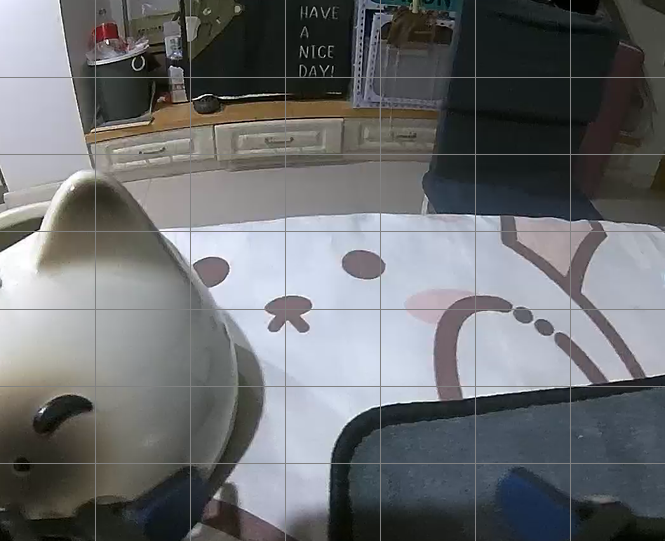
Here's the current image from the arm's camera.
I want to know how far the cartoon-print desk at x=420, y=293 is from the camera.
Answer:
Estimated at 257 mm.
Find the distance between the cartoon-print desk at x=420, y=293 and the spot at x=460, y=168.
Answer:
792 mm
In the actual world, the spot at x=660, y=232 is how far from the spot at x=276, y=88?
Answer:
They're about 1616 mm apart.
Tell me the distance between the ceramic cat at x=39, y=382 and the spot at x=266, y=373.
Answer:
Straight line: 121 mm.
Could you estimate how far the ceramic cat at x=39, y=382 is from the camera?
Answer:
103 mm, roughly.
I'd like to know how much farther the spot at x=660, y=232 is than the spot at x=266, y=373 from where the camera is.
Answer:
The gap is 122 mm.
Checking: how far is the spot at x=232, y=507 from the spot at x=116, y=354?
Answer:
Around 84 mm, point to point.
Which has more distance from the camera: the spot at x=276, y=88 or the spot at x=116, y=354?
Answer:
The spot at x=276, y=88 is more distant.
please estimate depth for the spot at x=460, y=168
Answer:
Close to 980 mm.
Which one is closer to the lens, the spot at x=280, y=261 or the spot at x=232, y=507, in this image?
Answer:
The nearer one is the spot at x=232, y=507.
